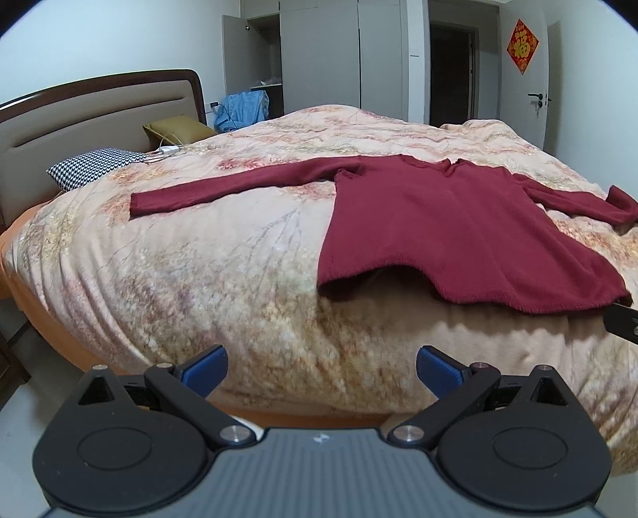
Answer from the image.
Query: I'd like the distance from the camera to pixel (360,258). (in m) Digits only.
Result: 0.263
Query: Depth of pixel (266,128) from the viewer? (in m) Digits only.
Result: 1.336
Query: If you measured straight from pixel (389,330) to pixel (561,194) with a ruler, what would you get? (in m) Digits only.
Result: 0.576
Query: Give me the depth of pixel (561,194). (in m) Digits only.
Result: 0.477
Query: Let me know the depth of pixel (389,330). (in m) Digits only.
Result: 0.247
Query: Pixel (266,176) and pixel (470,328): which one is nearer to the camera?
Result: pixel (470,328)
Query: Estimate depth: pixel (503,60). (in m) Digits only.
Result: 1.953
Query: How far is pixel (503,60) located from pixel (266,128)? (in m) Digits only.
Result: 2.626
